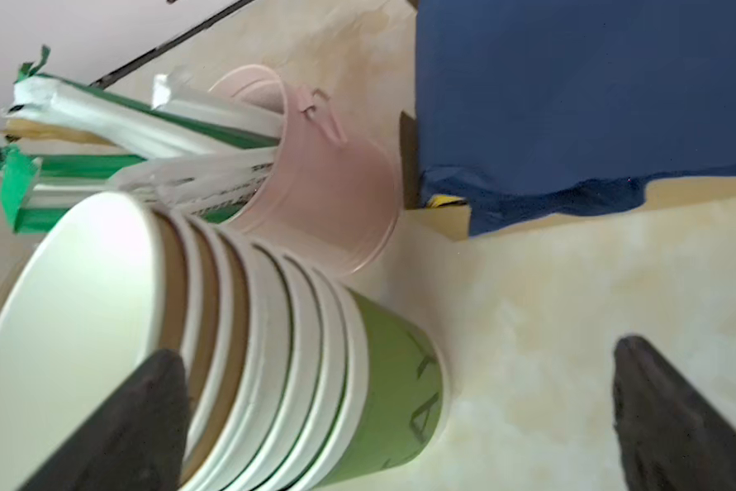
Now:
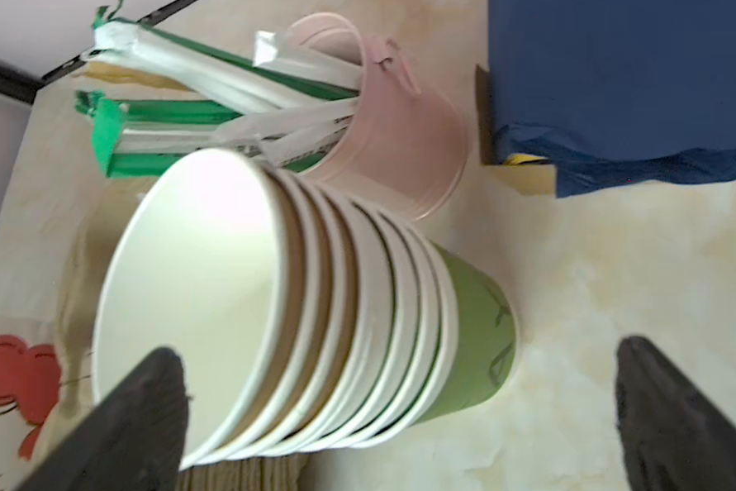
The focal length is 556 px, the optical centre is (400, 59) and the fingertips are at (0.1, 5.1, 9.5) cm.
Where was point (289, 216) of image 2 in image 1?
[173, 254]
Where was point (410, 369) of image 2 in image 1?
[309, 418]
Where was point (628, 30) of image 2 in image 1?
[536, 70]
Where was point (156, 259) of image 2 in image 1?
[49, 309]
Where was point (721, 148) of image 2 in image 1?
[614, 177]
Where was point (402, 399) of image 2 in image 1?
[301, 453]
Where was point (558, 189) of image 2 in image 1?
[471, 229]
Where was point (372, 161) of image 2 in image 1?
[296, 211]
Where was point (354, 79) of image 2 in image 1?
[276, 128]
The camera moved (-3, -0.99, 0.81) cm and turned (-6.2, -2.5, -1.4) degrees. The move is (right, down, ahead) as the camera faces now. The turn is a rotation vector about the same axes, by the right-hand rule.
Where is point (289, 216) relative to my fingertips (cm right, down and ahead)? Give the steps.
Same point in image 1: (173, 254)
Lens distortion: small
Without the rotation = (173, 254) rotated by (6.2, 2.5, 1.4) degrees = (203, 181)
Disparity in x = 203 - 289 = -86 px
Pixels from centre = 203 - 400 = -197 px
Depth = (focal length * move right - pixels from centre * move ahead) / disparity = (556 * (-3) - (-197) * 0.81) / (-86) = (-1668 - (-159.57)) / (-86) = -1508.43 / (-86) = 17.5 cm
Right of the camera ~ -3.5 cm
Down from the camera ~ 4.6 cm
From the fingertips = (right, down, depth) - fingertips = (-3.5, 4.6, 17.5) - (0.1, 5.1, 9.5) = (-3.6, -0.5, 8.0) cm
Would closing now pinch that exact spot? no
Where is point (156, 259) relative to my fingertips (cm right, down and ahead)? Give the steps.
Same point in image 1: (49, 309)
Lens distortion: small
Without the rotation = (49, 309) rotated by (6.2, 2.5, 1.4) degrees = (90, 227)
Disparity in x = 90 - 156 = -66 px
Pixels from centre = 90 - 400 = -310 px
Depth = (focal length * move right - pixels from centre * move ahead) / disparity = (556 * (-3) - (-310) * 0.81) / (-66) = (-1668 - (-251.1)) / (-66) = -1416.9 / (-66) = 21.5 cm
Right of the camera ~ -9.4 cm
Down from the camera ~ 7.2 cm
From the fingertips = (right, down, depth) - fingertips = (-9.4, 7.2, 21.5) - (0.1, 5.1, 9.5) = (-9.5, 2.1, 12.0) cm
Would closing now pinch that exact spot? no
